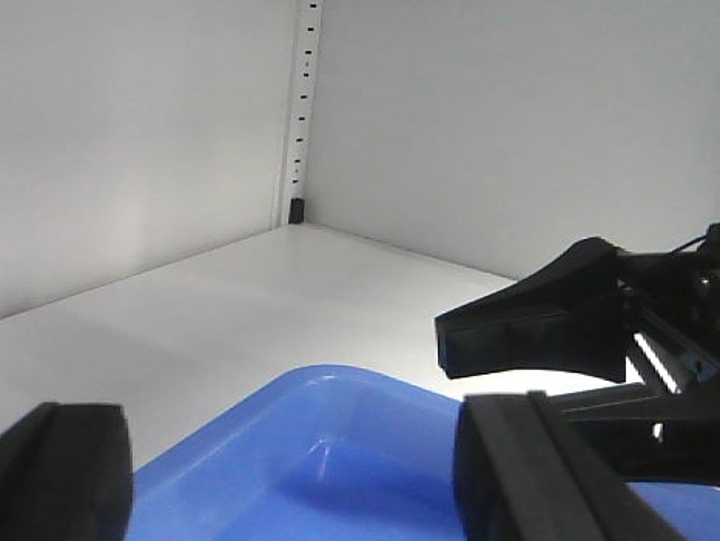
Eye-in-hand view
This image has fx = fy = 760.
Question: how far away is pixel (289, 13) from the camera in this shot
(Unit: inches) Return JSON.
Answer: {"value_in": 24.7}

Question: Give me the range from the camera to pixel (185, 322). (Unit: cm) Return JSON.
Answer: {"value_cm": 46.9}

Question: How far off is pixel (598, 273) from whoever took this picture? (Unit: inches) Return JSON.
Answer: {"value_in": 10.5}

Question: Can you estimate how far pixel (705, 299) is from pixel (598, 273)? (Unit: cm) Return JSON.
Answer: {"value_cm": 3.4}

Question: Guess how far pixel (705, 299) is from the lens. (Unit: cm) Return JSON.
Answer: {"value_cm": 24.8}

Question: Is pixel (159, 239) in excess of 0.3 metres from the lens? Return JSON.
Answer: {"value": true}

